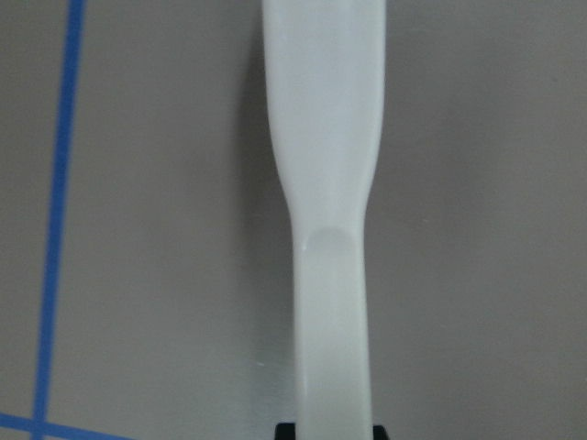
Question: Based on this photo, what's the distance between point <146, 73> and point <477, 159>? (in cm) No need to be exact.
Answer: 21 cm.

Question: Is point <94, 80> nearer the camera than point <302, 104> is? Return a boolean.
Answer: False

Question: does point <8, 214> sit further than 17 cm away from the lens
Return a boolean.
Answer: True

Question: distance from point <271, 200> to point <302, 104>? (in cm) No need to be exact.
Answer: 13 cm.

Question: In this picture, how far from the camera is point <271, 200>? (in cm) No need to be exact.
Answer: 27 cm.

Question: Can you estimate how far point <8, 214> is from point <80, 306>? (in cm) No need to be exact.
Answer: 7 cm.

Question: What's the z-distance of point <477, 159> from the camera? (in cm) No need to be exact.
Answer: 26 cm.

